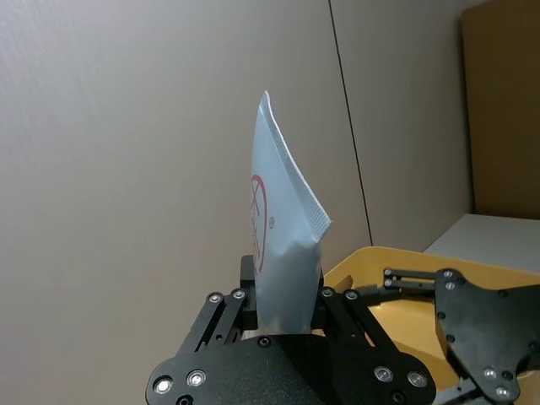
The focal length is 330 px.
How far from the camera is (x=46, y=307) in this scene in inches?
12.73

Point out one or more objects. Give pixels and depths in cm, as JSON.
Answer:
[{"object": "brown board", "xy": [506, 110], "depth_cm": 78.2}]

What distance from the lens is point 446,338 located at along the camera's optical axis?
0.679 feet

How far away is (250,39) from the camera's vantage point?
441 millimetres

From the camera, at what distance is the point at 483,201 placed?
2.958ft

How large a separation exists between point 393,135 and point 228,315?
0.62 m

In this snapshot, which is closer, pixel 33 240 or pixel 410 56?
pixel 33 240

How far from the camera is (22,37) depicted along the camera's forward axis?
0.29 m

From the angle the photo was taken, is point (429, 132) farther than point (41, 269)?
Yes

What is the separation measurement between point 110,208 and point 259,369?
0.30 meters

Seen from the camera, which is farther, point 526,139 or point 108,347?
point 526,139

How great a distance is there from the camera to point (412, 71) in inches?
27.14

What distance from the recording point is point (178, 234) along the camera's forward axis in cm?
40.3

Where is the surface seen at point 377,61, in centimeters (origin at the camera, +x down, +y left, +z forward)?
(-26.6, -20.2, 61.5)

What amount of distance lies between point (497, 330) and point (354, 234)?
420 millimetres

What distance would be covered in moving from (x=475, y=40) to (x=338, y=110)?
0.48 metres

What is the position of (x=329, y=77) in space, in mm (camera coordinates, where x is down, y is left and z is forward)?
(-207, -98, 540)

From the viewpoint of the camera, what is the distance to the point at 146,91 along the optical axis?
36.4 centimetres
